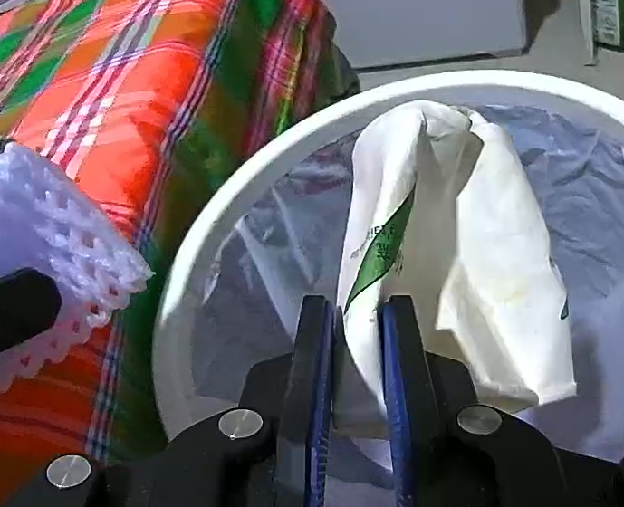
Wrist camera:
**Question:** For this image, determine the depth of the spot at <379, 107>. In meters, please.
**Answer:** 0.289 m

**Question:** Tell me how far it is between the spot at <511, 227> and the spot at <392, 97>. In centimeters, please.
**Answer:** 16.4 cm

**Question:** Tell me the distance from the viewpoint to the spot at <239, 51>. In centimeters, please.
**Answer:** 37.4 cm

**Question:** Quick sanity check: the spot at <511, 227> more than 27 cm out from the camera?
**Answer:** no

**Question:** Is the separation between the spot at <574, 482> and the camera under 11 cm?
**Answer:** yes

